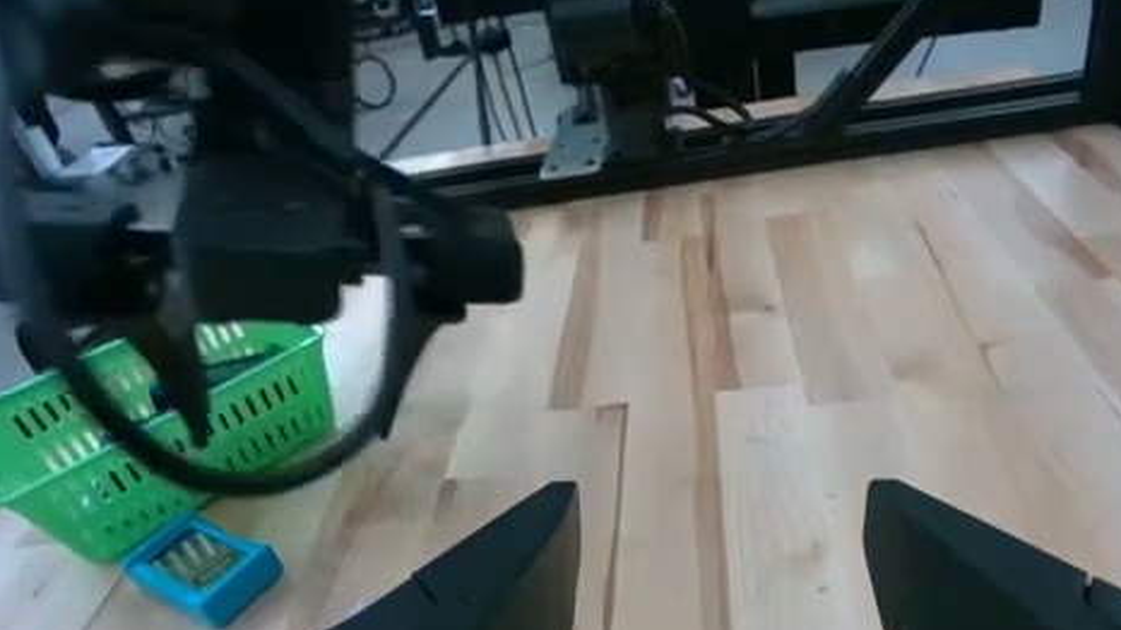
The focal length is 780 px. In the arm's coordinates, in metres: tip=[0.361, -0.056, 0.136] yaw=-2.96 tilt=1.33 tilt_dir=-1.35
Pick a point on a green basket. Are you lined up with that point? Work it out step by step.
Green basket: at (58, 474)
Going straight down, the gripper lands: below the picture
Offset right in the picture ≈ -0.280 m
Offset up in the picture ≈ 0.162 m
Picture right, in the arm's axes = (cos(yaw), sin(yaw)) = (cos(-2.96), sin(-2.96)) = (-0.984, -0.181)
Picture up, in the arm's axes = (-sin(yaw), cos(yaw)) = (0.181, -0.984)
Move = offset right * picture right + offset up * picture up = -0.280 * (-0.984, -0.181) + 0.162 * (0.181, -0.984) = (0.305, -0.109) m
Goal = tip + move = (0.361, -0.056) + (0.305, -0.109) = (0.666, -0.165) m
Length of the move = sqrt(0.305^2 + (-0.109)^2) = 0.324 m
Lined up (within 0.02 m)? 0.324 >= 0.02, so no
